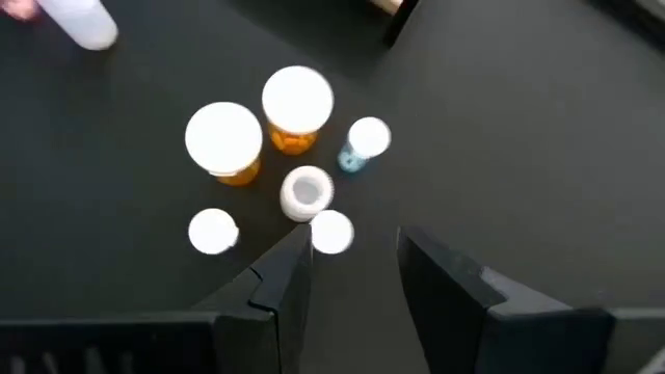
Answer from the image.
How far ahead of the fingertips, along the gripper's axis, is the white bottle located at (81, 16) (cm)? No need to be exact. 17 cm.
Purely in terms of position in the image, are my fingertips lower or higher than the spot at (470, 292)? Higher.
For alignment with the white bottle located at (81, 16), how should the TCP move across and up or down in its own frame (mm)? 189 mm left / 86 mm up.
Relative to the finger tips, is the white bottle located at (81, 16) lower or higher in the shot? Higher.
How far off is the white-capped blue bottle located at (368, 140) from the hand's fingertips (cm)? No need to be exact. 13 cm.
